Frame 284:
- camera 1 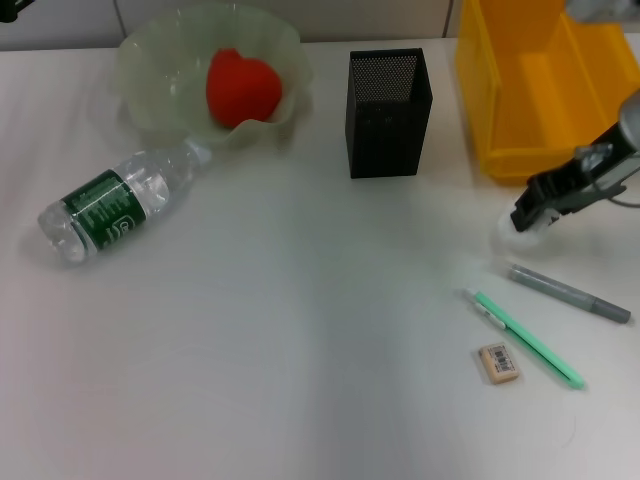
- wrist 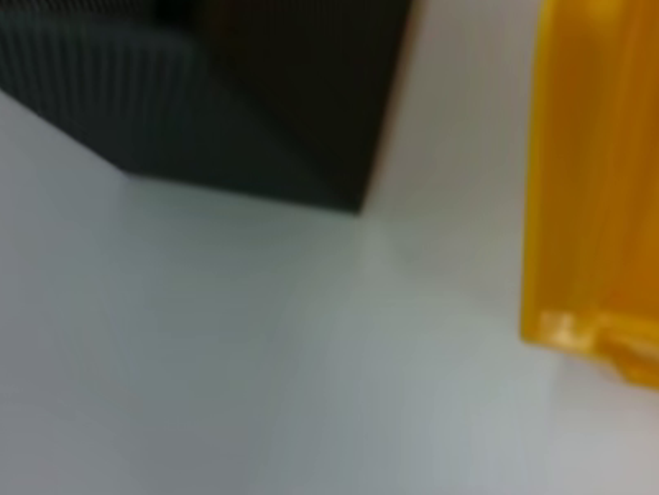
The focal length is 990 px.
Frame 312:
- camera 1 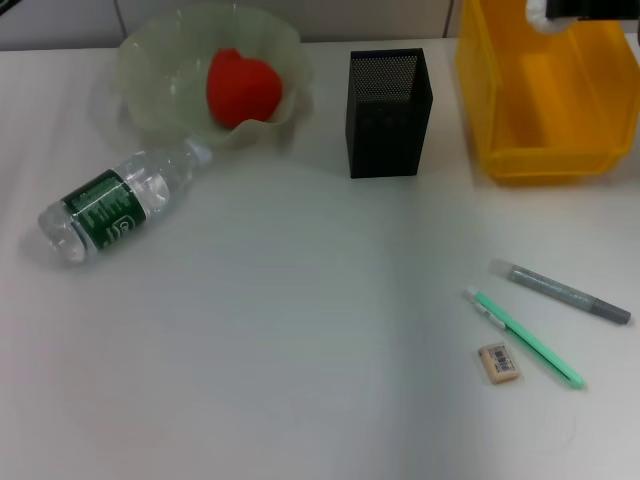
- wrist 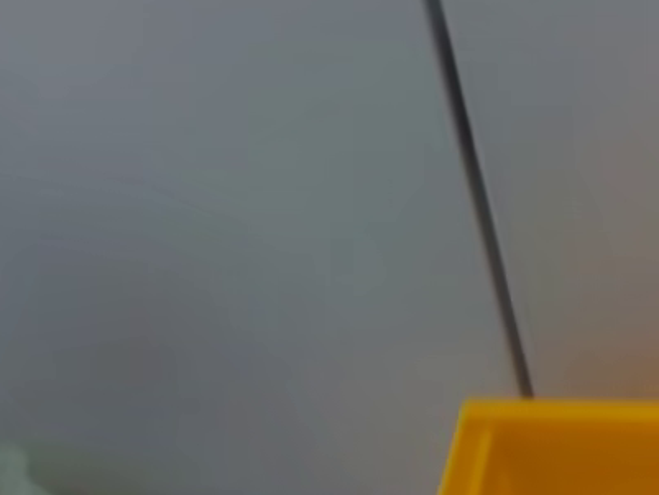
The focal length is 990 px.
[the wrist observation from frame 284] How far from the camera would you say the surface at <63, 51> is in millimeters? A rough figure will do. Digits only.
186
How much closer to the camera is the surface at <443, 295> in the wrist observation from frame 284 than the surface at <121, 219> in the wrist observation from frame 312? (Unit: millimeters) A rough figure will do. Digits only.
121
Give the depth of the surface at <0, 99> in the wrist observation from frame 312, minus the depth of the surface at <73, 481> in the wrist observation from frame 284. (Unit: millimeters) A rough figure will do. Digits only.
89
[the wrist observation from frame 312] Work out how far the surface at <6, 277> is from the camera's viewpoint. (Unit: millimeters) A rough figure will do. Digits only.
418
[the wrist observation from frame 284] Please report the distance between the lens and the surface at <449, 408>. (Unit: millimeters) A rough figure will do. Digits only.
244
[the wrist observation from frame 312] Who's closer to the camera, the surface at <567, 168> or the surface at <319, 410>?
surface at <567, 168>
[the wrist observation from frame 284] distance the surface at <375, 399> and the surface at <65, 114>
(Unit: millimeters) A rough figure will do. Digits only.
101
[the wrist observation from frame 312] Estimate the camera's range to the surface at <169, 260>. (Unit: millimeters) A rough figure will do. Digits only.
375
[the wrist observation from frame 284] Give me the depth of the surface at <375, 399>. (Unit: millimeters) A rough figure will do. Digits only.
249
